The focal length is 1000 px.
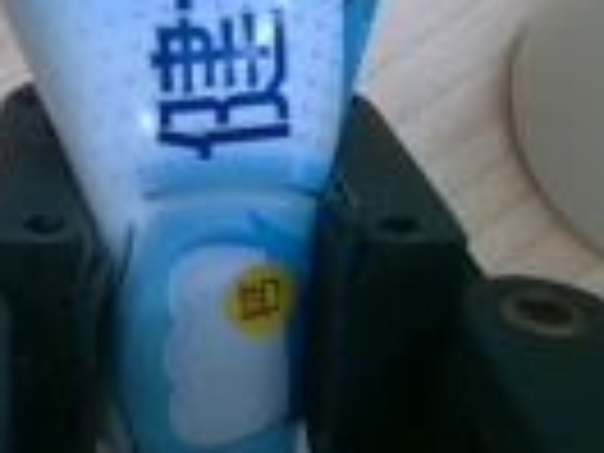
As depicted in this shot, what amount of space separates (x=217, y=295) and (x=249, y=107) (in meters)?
0.016

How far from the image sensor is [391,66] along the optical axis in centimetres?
22.1

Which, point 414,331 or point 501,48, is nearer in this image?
point 414,331

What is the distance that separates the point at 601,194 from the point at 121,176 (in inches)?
5.44

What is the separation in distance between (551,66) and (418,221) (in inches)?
5.15

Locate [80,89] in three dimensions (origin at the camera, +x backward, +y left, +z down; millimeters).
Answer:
(-79, 18, -11)

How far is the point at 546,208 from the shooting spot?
22.2 cm

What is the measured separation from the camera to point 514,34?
8.97 inches

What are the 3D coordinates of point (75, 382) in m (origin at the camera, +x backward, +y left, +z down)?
(-0.080, 0.018, 0.013)

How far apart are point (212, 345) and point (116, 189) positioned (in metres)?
0.016

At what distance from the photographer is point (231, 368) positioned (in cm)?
8.8

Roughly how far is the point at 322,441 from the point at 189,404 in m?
0.011

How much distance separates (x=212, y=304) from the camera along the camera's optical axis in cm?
8.6

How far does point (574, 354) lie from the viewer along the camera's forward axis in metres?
0.075

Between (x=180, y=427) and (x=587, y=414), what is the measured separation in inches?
1.38

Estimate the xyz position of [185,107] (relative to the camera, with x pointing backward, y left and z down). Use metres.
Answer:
(-0.081, 0.010, -0.010)

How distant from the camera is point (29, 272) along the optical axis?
7.6cm

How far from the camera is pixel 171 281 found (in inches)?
3.32

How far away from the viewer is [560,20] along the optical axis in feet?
0.667

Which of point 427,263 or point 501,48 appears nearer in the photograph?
point 427,263
